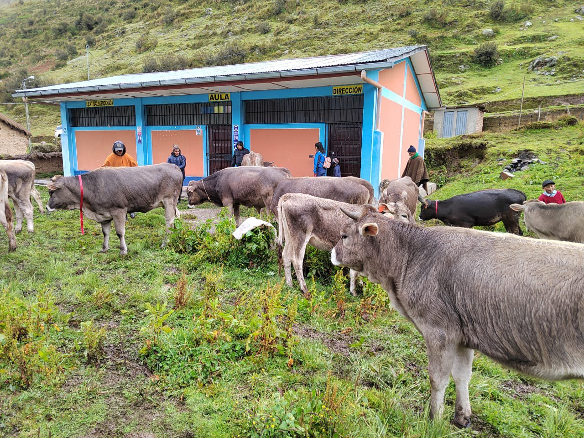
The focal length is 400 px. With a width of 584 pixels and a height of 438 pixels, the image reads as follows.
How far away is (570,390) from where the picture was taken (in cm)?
359

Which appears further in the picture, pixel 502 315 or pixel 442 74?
pixel 442 74

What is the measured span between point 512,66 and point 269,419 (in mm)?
38614

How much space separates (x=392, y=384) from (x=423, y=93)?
15.2m

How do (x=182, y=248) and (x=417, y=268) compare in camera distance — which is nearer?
(x=417, y=268)

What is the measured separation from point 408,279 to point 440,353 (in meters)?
0.57

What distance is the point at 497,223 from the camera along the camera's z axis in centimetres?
953

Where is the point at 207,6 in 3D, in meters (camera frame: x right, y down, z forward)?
(-13.12, -32.92, 61.53)

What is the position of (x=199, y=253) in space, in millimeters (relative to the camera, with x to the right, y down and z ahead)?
(-1521, 575, 6535)

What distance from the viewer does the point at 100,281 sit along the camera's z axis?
5.62 metres

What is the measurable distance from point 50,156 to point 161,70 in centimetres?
2513

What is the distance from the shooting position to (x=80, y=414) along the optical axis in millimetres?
3018

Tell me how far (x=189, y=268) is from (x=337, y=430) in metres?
4.13

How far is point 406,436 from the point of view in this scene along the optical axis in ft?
9.24

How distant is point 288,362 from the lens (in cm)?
373

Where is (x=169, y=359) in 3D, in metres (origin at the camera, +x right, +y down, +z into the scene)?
(-1.15, 1.32, 3.73)

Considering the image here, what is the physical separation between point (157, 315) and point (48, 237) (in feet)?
17.8

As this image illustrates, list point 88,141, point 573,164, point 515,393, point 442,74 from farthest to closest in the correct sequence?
point 442,74
point 88,141
point 573,164
point 515,393

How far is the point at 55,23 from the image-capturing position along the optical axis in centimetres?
7188

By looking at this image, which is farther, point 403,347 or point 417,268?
point 403,347

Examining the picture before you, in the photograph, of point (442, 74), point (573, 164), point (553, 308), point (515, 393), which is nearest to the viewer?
point (553, 308)

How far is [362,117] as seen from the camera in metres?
11.6

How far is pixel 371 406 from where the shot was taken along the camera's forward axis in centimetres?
324
